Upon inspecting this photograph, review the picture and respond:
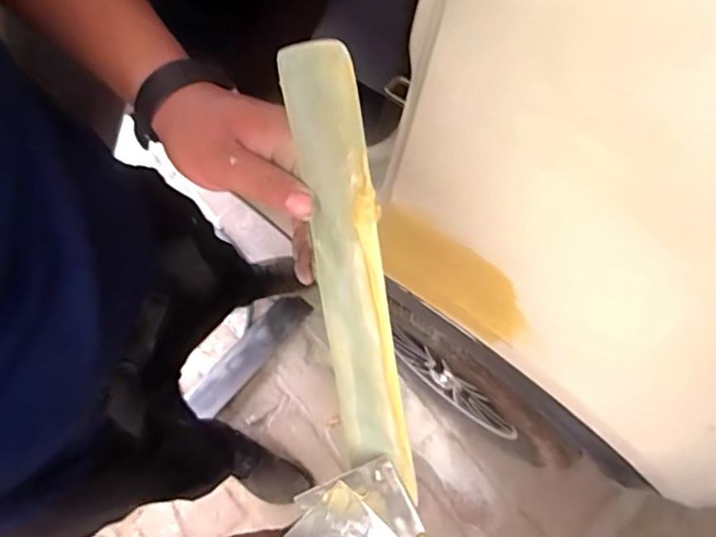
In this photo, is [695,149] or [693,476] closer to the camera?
[695,149]

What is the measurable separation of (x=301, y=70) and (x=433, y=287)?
38.3cm

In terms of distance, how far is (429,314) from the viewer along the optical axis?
0.74 meters

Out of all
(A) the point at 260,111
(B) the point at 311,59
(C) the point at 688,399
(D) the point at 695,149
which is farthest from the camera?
(C) the point at 688,399

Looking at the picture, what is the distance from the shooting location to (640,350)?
0.56 m

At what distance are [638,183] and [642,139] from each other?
3.9 centimetres

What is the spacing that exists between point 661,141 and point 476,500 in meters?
1.11

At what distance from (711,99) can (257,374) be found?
1221 millimetres

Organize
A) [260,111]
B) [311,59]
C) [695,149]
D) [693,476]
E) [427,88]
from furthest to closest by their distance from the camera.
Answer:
1. [693,476]
2. [427,88]
3. [695,149]
4. [260,111]
5. [311,59]

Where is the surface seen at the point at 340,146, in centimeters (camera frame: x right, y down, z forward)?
(-1.0, -7.2, 33.3)

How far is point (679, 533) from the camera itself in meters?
1.26

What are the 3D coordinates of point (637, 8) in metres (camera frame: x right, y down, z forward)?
(0.182, -0.169, 0.370)

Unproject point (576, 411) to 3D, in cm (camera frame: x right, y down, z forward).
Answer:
(26.0, 17.0, 67.8)

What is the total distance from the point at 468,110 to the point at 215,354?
112.8cm

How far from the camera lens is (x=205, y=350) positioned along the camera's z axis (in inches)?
57.39

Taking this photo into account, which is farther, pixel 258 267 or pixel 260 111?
pixel 258 267

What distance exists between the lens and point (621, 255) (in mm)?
497

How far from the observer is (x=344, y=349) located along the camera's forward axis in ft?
1.27

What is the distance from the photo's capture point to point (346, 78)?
0.31 meters

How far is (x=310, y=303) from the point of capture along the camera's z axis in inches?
58.59

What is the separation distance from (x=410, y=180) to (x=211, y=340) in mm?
1031

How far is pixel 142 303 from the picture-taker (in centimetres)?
43.3

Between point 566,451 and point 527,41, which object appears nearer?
point 527,41
